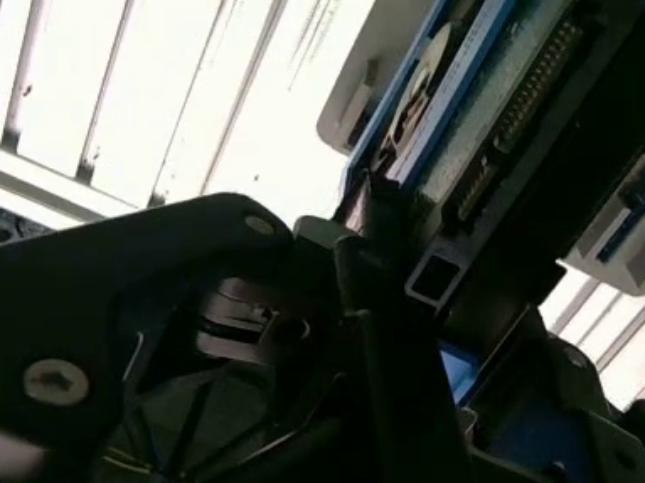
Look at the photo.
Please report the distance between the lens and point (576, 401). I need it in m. 0.10 m
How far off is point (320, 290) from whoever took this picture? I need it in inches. 4 in
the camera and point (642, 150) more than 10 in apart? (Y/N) N
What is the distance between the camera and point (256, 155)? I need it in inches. 14 in
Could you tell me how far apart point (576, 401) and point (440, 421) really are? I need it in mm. 37 mm
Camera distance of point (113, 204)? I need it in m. 0.38 m
